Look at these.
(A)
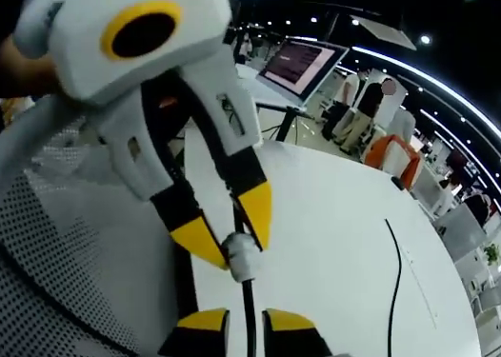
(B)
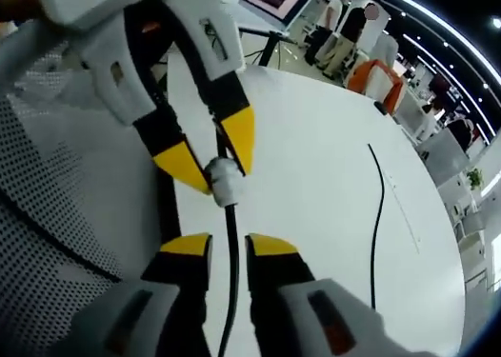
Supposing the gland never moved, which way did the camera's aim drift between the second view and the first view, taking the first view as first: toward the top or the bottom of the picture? the bottom
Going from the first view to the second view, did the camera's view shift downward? yes
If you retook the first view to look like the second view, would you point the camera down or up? down
